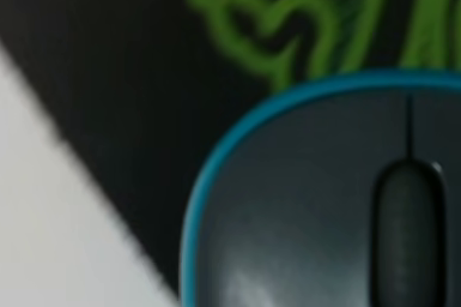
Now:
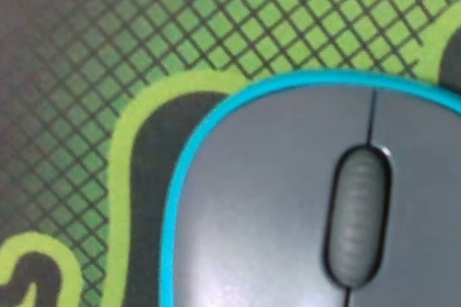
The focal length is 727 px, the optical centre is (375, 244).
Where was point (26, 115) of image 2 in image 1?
out of view
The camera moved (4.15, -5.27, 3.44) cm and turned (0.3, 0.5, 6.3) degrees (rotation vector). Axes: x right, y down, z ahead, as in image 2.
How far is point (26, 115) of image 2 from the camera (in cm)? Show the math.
Same point in image 1: out of view, so can't triangulate
Estimated depth: about 12.6 cm
